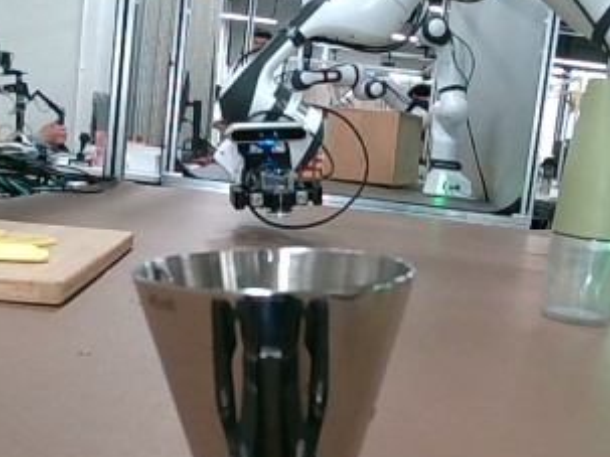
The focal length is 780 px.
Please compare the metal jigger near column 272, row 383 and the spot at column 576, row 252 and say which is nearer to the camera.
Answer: the metal jigger near column 272, row 383
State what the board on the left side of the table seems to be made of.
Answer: Light-coloured wood
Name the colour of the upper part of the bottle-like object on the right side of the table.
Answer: The upper part is a muted olive green.
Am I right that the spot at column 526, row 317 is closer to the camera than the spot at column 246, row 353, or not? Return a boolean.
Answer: false
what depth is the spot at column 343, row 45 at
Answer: 115.6cm
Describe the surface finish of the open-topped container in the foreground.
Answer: Its surface is smooth, shiny and mirror-like, with dark reflections on it.
